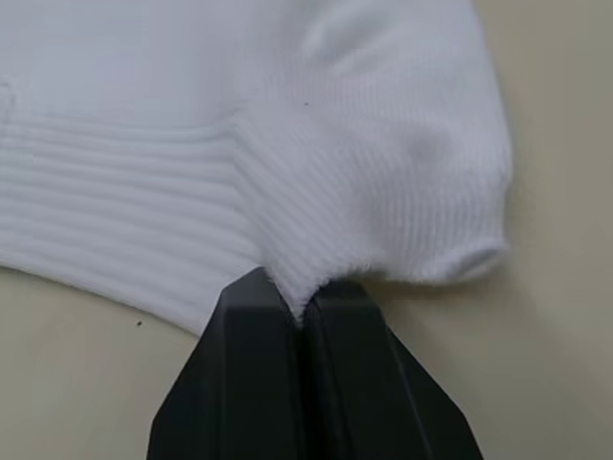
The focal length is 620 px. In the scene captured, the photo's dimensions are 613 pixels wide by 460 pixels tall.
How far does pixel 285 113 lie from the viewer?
0.113m

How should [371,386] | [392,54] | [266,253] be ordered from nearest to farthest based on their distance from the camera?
[371,386] → [266,253] → [392,54]

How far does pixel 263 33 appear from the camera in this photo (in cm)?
12.3

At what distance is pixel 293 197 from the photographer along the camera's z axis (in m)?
0.101

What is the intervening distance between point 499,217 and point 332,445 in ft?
0.193

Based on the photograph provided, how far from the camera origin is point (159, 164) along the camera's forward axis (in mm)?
114

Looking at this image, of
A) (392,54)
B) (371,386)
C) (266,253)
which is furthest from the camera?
(392,54)

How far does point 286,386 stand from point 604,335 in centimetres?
6.5

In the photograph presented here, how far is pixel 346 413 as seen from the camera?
64mm

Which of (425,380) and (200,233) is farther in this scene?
(200,233)

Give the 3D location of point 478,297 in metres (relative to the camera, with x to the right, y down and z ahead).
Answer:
(0.028, 0.011, 0.105)

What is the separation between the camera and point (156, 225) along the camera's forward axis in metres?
0.109

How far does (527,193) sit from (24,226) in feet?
0.303

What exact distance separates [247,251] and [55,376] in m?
0.038

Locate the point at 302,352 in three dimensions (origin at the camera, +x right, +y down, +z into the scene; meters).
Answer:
(-0.001, 0.015, 0.076)

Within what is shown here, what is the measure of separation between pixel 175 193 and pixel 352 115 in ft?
0.117

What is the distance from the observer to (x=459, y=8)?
133 mm

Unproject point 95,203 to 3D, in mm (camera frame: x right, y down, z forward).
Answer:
(-40, -5, 112)

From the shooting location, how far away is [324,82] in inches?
4.77

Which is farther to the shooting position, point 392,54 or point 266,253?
point 392,54

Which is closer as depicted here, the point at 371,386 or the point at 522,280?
the point at 371,386

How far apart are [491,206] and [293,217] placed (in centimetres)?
3.4

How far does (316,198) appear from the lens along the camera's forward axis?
10.0 centimetres
